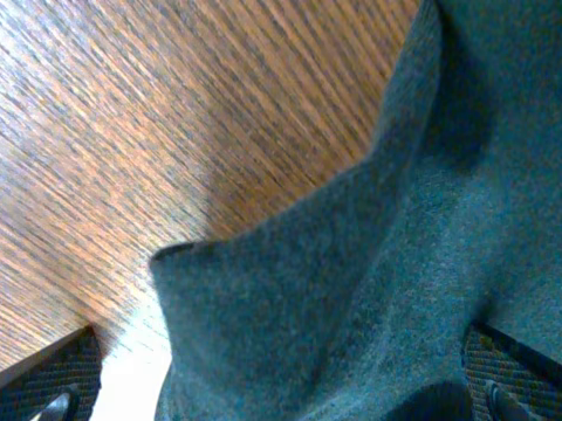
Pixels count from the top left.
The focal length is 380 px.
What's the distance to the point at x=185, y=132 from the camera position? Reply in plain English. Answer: The image puts the point at x=185, y=132 at a depth of 7.2 cm.
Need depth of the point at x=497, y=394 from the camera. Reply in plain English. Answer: The distance from the camera to the point at x=497, y=394 comes out to 8.1 cm.
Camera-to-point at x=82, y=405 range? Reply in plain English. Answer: The image puts the point at x=82, y=405 at a depth of 8.7 cm.
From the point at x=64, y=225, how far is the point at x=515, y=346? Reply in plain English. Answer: Measured point to point, the point at x=64, y=225 and the point at x=515, y=346 are 9.8 cm apart.
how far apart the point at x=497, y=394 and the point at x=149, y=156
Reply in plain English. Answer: The actual distance between the point at x=497, y=394 and the point at x=149, y=156 is close to 8.9 cm.
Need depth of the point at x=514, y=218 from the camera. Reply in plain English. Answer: The point at x=514, y=218 appears at a camera distance of 8.1 cm.
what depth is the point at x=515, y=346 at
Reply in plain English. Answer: As far as I can tell, the point at x=515, y=346 is 7.7 cm from the camera.
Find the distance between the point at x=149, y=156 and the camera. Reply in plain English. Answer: The distance from the camera to the point at x=149, y=156 comes out to 7.4 cm.
